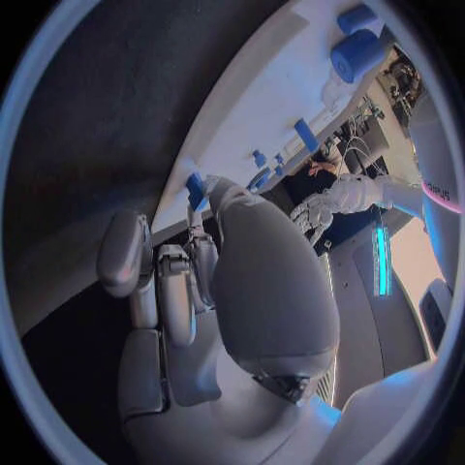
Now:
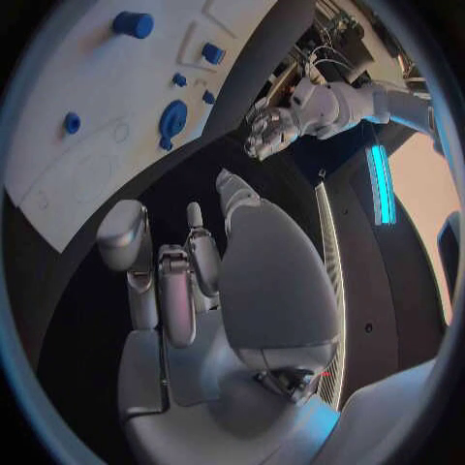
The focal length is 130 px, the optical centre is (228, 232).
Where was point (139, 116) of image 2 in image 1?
[253, 170]
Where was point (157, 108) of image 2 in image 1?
[259, 169]
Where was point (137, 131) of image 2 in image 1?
[245, 177]
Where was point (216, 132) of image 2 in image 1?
[260, 191]
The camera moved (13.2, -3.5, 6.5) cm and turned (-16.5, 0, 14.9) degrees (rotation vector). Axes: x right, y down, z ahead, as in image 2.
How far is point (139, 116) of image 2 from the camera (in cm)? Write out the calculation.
Match in image 1: (253, 170)
Lens distortion: too large to triangulate
Estimated depth ≈ 12.5 cm
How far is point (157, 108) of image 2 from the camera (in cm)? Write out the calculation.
Match in image 1: (259, 169)
Lens distortion: too large to triangulate
Estimated depth ≈ 14.4 cm
